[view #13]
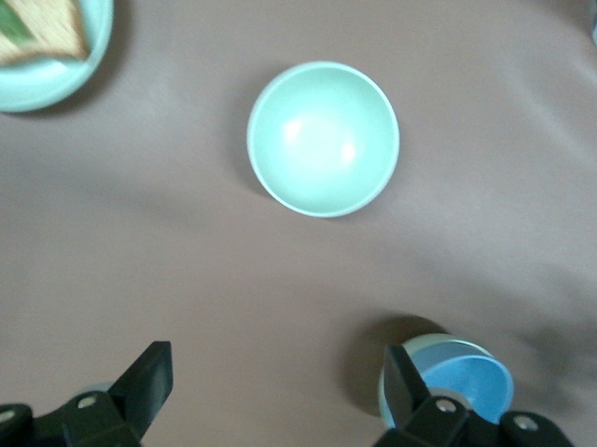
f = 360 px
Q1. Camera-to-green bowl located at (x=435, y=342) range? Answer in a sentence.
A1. The estimated depth of the green bowl located at (x=435, y=342) from the camera is 373 mm.

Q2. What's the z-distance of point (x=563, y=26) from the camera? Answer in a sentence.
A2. From the lens, point (x=563, y=26) is about 372 mm away.

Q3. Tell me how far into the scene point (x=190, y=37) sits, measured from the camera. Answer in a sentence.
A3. Measured from the camera, point (x=190, y=37) is 349 mm away.

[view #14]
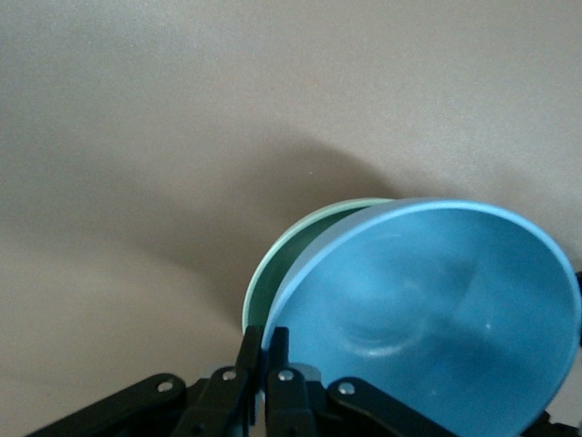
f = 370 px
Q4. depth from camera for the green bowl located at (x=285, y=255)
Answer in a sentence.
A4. The camera is separated from the green bowl located at (x=285, y=255) by 187 mm.

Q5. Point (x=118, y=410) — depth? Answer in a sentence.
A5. The camera's distance to point (x=118, y=410) comes out to 98 mm.

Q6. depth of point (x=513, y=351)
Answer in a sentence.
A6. The camera's distance to point (x=513, y=351) comes out to 159 mm.

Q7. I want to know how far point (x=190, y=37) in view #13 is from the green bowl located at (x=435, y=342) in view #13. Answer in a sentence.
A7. The distance of point (x=190, y=37) in view #13 from the green bowl located at (x=435, y=342) in view #13 is about 392 mm.

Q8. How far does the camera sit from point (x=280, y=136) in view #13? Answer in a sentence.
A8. The distance from the camera to point (x=280, y=136) in view #13 is 354 mm.

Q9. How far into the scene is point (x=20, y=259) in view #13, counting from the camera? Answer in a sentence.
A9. From the lens, point (x=20, y=259) in view #13 is about 370 mm away.

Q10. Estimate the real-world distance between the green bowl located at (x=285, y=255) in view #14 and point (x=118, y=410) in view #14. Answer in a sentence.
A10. The straight-line distance between the green bowl located at (x=285, y=255) in view #14 and point (x=118, y=410) in view #14 is 105 mm.

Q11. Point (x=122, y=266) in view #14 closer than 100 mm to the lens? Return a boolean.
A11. False

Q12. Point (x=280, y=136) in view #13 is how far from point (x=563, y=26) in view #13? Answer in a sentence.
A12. The actual distance between point (x=563, y=26) in view #13 and point (x=280, y=136) in view #13 is close to 316 mm.

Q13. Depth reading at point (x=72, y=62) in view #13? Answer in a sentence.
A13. Point (x=72, y=62) in view #13 appears at a camera distance of 336 mm.

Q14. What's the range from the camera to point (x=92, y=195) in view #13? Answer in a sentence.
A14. Point (x=92, y=195) in view #13 has a depth from the camera of 366 mm.

